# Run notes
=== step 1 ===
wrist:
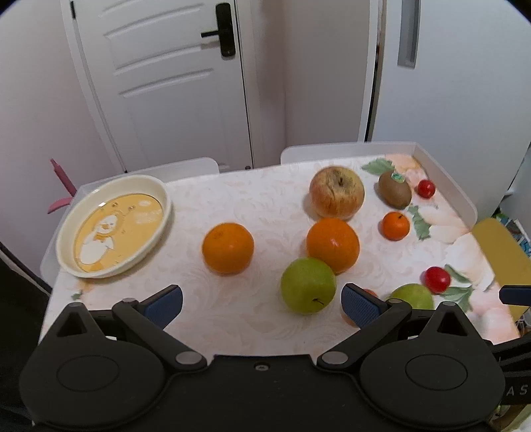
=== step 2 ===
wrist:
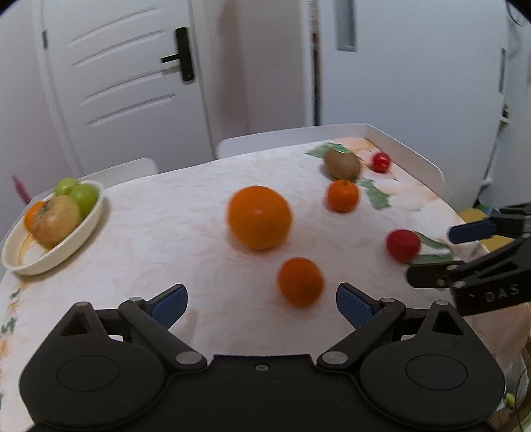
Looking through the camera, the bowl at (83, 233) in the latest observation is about 0.24 m away.
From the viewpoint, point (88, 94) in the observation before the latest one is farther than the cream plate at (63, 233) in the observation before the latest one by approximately 0.58 m.
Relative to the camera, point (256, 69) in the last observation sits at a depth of 0.71 m.
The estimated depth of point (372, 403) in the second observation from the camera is 0.04 m.
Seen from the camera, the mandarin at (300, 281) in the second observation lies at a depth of 0.17 m.
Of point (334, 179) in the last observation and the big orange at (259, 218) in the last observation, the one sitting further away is point (334, 179) in the last observation.
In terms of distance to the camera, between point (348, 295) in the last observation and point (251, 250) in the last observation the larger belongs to point (251, 250) in the last observation.
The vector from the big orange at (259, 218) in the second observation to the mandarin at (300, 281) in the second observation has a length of 0.07 m.
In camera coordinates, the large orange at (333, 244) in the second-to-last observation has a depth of 0.24 m.
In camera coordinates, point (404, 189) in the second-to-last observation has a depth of 0.31 m.
